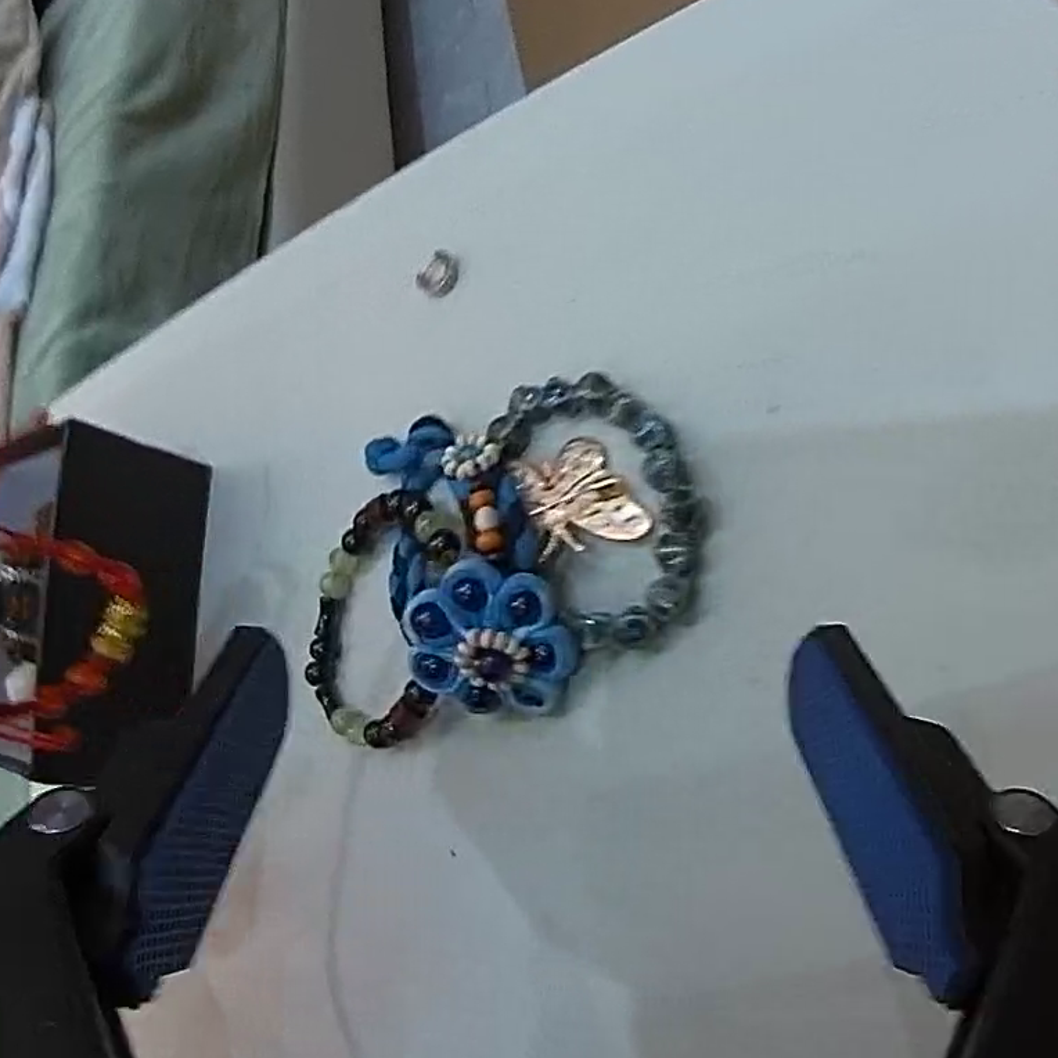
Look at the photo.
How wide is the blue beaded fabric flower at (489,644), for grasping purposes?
4.0 cm.
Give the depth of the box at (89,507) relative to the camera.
24.2 cm.
